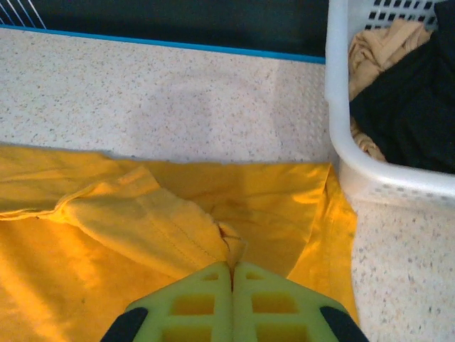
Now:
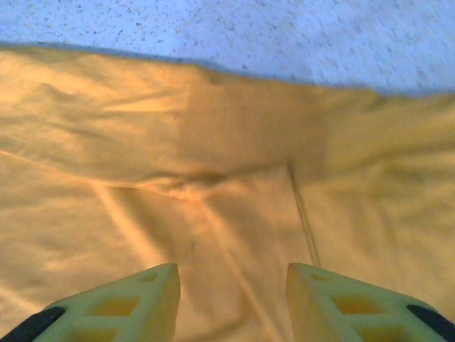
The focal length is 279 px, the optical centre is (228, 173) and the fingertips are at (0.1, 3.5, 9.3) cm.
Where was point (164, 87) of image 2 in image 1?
[67, 163]
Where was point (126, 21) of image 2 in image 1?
[41, 128]
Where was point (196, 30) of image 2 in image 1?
[97, 133]
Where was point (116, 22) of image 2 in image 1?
[32, 128]
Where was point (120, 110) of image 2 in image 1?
[21, 178]
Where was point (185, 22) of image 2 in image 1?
[90, 127]
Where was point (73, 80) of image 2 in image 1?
out of view
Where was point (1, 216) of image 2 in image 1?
out of view
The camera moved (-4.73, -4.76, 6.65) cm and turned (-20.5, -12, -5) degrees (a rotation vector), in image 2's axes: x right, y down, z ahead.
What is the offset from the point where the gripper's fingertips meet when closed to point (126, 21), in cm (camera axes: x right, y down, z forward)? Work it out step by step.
In image 1: (41, 128)
Lens distortion: small, but the point shifts too little to triangulate reliably
Depth by eye ≈ 25.4 cm
Right of the camera ≈ -9.4 cm
Down from the camera ≈ -14.0 cm
From the fingertips = (right, down, depth) − fingertips = (-9.4, -14.0, 25.4) − (0.1, 3.5, 9.3) = (-9.5, -17.5, 16.1) cm
Would the fingertips close on that exact spot? no
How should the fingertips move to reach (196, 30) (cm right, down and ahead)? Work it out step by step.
In image 1: (97, 133)
Lens distortion: small
Without the rotation = (97, 133) rotated by (20.5, 12, 5) degrees = (160, 18)
Shift in x = 160 − 196 = -36 px
Pixels from centre = 160 − 228 = -68 px
Depth = (focal length × move right − pixels from centre × move ahead) / shift = (279 × (-4.73) − (-68) × 6.65) / (-36) = (-1319.67 − (-452.2)) / (-36) = -867.47 / (-36) = 24.1 cm
Right of the camera = (x − centre x) × depth / focal length = (196 − 228) × 24.1 / 279 = -2.8 cm
Down from the camera = (y − centre y) × depth / focal length = (30 − 173) × 24.1 / 279 = -12.4 cm
From the fingertips = (right, down, depth) − fingertips = (-2.8, -12.4, 24.1) − (0.1, 3.5, 9.3) = (-2.9, -15.9, 14.8) cm
Would the fingertips close on that exact spot? no
